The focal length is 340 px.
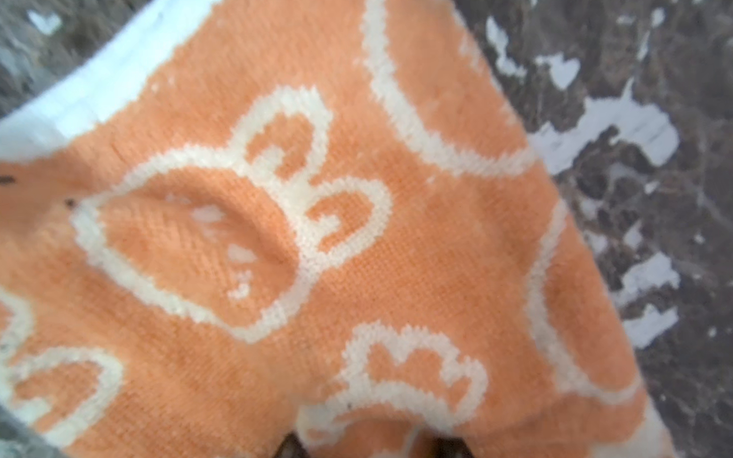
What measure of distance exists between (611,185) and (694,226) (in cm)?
2.8

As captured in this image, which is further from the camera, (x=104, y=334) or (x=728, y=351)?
(x=728, y=351)

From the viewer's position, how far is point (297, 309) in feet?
0.25

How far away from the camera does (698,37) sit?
95 millimetres

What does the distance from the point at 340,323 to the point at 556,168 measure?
7.1 cm

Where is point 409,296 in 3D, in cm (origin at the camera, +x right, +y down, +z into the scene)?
(1.0, 1.5, 7.9)

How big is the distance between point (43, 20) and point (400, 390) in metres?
0.12

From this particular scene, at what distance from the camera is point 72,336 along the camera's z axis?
77 mm

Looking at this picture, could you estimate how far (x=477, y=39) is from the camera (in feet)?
0.30

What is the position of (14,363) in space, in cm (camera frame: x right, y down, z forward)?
(-8.0, 2.9, 7.6)

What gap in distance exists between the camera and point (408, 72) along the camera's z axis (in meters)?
0.08

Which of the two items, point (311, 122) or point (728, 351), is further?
point (728, 351)

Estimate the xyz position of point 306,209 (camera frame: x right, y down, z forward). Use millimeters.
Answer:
(-14, -4, 80)

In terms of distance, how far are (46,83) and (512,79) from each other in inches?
4.67

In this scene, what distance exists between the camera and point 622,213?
0.10 meters

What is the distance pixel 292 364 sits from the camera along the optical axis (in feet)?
0.25

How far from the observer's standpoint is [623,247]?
0.10 metres

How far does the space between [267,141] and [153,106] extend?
2.9 cm

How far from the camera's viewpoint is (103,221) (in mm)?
78

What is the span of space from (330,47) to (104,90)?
0.06 m
